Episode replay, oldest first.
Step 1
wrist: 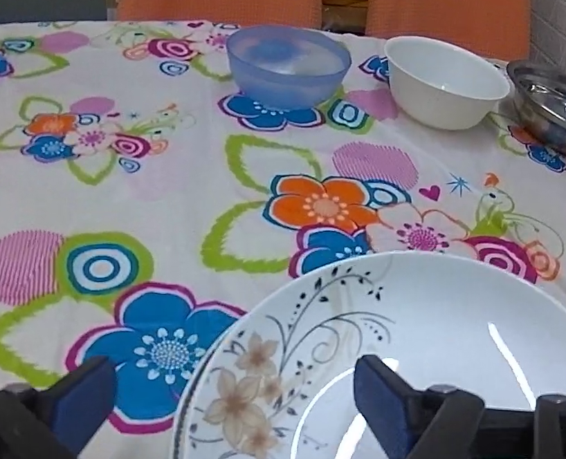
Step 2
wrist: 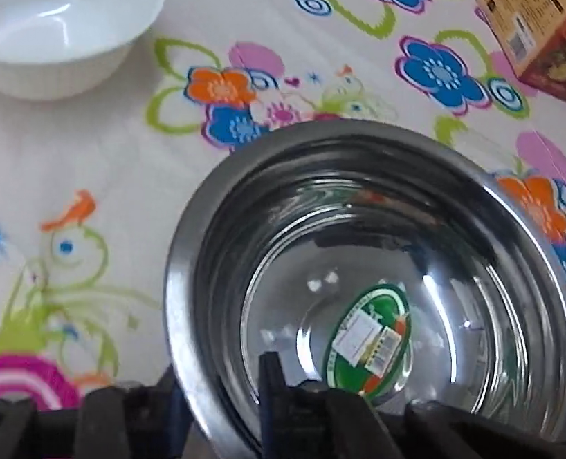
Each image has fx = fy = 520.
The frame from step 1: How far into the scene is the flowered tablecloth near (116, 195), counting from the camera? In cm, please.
roughly 31.1 cm

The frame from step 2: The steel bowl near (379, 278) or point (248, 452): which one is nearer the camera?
point (248, 452)

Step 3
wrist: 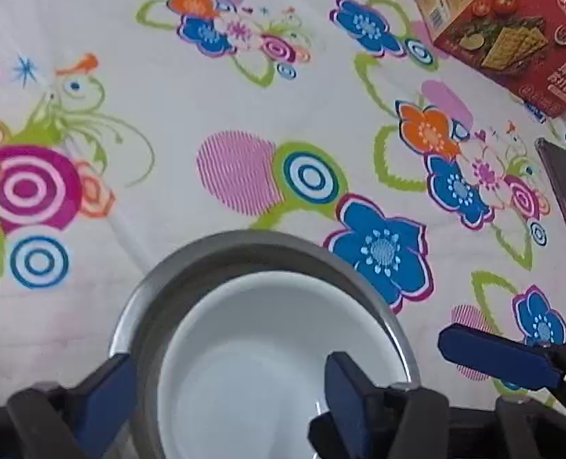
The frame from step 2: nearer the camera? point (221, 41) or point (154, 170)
point (154, 170)

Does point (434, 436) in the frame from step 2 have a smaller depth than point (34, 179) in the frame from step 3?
yes

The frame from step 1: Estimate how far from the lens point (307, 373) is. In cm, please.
roughly 21.4 cm

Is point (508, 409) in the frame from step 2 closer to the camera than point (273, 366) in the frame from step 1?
yes

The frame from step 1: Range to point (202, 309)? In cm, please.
roughly 25.8 cm

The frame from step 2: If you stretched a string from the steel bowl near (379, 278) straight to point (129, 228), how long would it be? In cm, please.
roughly 10.8 cm

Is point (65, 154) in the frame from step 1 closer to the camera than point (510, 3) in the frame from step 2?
yes

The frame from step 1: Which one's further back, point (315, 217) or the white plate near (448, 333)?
point (315, 217)

